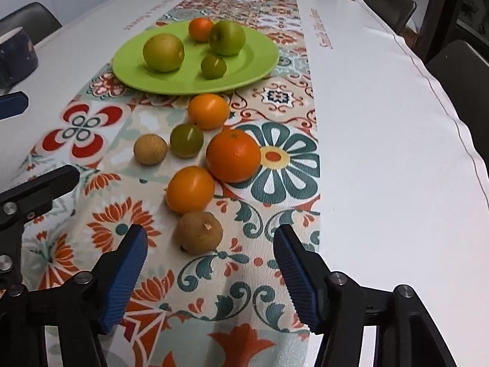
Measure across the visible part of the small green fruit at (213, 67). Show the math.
Actual size ~ 2.9 cm
Opposite edges: (200, 67), (226, 67)
Size in pixels = 226 - 200 = 26 px
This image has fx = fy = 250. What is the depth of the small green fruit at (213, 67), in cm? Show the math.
Distance from the camera = focal length * actual size / size in pixels = 250 * 2.9 / 26 = 27.9 cm
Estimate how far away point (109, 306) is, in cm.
6.7
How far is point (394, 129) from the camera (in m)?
0.239
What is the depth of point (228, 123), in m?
0.242
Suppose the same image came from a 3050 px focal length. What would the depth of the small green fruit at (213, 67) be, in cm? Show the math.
Distance from the camera = focal length * actual size / size in pixels = 3050 * 2.9 / 26 = 340.2 cm
